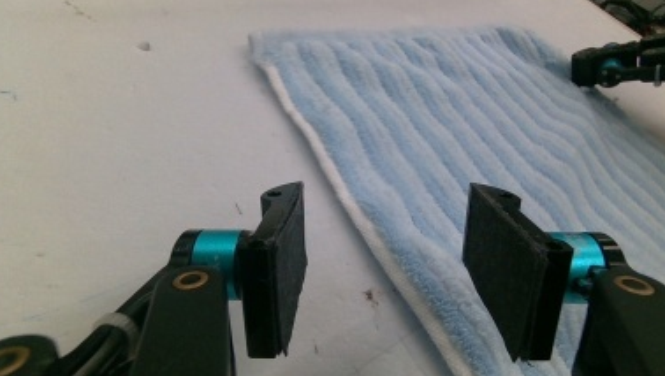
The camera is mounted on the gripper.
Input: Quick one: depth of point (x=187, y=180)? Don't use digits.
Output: Fifteen centimetres
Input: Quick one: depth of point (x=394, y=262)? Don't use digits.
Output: Fifteen centimetres
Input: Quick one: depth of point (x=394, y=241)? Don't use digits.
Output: Fifteen centimetres
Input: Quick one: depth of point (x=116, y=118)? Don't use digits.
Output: Fifteen centimetres
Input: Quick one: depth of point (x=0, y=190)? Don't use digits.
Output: Twelve centimetres
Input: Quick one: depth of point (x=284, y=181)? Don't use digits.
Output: Sixteen centimetres
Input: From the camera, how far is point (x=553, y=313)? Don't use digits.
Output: Seven centimetres
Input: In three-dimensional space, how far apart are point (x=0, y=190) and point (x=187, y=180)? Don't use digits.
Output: Five centimetres
